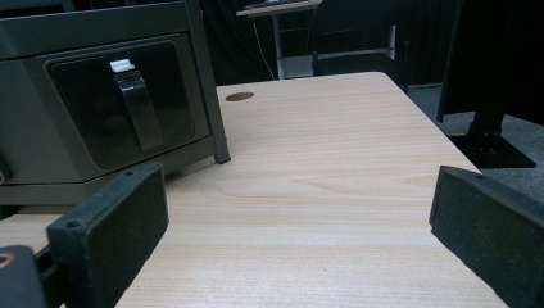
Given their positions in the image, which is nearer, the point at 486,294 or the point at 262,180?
the point at 486,294

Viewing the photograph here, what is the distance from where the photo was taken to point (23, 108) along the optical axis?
257 millimetres

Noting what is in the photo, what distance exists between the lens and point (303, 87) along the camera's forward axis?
2.337ft

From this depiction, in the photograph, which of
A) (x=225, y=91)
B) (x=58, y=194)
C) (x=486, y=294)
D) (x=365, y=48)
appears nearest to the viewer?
(x=486, y=294)

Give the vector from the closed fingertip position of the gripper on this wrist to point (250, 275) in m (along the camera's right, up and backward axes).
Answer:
(-0.026, -0.091, -0.113)

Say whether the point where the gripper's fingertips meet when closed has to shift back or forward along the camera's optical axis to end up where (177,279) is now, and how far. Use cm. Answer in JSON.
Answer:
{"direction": "forward", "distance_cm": 11.7}

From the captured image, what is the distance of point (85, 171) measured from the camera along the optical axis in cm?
28.9

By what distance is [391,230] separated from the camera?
24.9 centimetres

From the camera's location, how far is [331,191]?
31.0 cm

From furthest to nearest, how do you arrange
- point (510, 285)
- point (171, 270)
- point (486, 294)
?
1. point (171, 270)
2. point (486, 294)
3. point (510, 285)

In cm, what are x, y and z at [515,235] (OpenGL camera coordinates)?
(5.8, -1.9, -6.6)

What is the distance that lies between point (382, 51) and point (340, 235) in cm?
190.3

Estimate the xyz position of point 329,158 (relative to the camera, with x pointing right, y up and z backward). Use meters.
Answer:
(0.077, -0.006, -0.377)

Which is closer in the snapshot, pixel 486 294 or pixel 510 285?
pixel 510 285

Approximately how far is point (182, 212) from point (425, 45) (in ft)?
8.292

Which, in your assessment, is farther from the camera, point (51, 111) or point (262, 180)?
point (262, 180)

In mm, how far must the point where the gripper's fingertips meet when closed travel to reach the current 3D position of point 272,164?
269

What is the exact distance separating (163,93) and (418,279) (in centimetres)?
29.9

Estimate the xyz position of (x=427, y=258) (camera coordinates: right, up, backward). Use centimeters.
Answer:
(12.3, -8.2, -21.8)

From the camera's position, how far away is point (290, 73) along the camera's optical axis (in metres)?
2.123

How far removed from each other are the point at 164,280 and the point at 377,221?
0.641 ft

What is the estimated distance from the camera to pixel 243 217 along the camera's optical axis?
29.0 cm

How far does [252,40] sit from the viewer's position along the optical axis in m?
2.211

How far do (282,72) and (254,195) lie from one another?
73.90 inches

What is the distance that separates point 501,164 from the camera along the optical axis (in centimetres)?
127.8

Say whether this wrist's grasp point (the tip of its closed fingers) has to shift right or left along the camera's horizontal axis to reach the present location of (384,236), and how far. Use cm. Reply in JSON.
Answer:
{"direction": "right", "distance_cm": 9.0}

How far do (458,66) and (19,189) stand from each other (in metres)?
1.362
